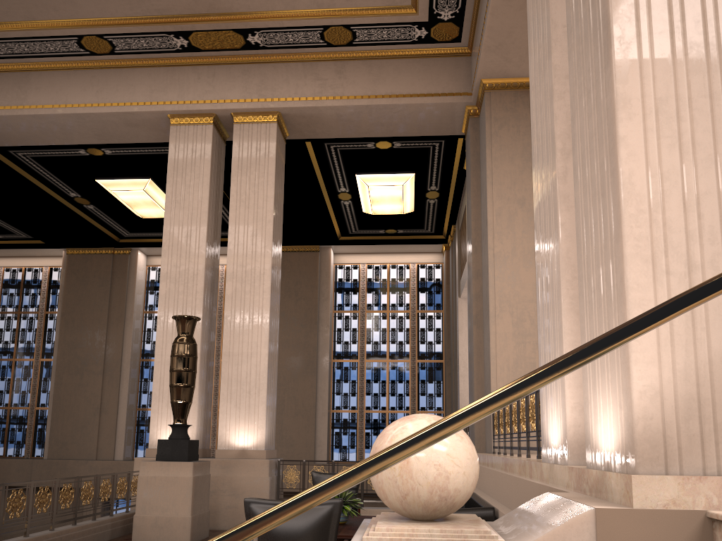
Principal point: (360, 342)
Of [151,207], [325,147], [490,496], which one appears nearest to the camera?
[490,496]

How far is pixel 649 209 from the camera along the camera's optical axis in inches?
102

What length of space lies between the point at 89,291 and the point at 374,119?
10.3m

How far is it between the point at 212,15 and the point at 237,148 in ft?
6.17

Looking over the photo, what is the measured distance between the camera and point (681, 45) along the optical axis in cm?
268

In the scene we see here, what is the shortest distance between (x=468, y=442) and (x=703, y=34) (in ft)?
6.70

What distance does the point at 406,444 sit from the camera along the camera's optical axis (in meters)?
1.84

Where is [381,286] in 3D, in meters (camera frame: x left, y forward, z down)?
(-0.54, 16.82, -1.50)

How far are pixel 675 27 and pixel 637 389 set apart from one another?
1.60m

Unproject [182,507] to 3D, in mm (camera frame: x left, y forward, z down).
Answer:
(2110, 7334, 1959)

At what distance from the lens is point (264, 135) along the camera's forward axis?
9.79m

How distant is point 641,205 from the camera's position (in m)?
2.58

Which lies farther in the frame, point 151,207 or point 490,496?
point 151,207

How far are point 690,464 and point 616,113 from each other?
1.49 m

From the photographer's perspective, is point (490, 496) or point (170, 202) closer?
point (490, 496)

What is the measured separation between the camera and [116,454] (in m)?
16.0

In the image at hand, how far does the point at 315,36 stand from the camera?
9.32m

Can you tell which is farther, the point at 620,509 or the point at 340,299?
the point at 340,299

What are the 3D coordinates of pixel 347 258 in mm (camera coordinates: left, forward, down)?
(376, 16968, -2285)

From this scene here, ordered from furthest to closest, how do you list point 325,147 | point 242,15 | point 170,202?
point 325,147
point 170,202
point 242,15

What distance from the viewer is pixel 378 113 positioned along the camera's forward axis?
32.2 ft

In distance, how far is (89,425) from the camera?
16.1m

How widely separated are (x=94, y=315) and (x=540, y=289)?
15.0 meters
